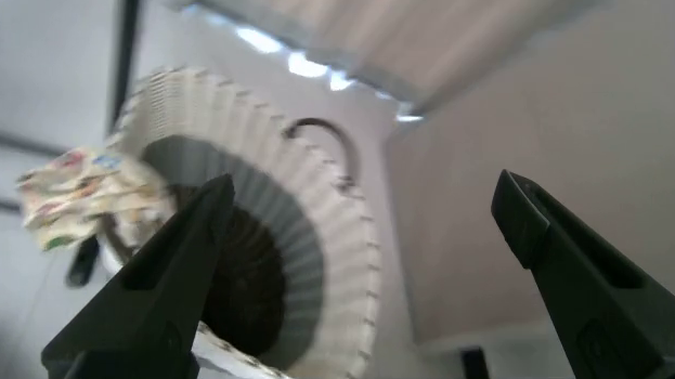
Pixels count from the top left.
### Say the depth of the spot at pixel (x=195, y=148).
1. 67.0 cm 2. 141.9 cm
1

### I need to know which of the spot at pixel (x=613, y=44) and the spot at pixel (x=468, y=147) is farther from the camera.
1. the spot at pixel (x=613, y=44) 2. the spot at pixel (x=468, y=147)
2

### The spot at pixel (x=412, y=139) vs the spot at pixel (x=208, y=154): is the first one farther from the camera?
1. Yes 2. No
1

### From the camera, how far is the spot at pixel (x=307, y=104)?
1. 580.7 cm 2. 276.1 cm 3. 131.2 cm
3

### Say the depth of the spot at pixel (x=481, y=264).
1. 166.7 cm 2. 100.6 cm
2

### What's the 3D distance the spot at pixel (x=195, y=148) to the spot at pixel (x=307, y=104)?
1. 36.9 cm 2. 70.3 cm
2

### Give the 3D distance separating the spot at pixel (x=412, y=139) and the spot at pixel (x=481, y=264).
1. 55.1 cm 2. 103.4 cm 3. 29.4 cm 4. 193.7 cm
1

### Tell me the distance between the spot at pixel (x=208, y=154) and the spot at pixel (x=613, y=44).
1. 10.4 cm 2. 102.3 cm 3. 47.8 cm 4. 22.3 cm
2

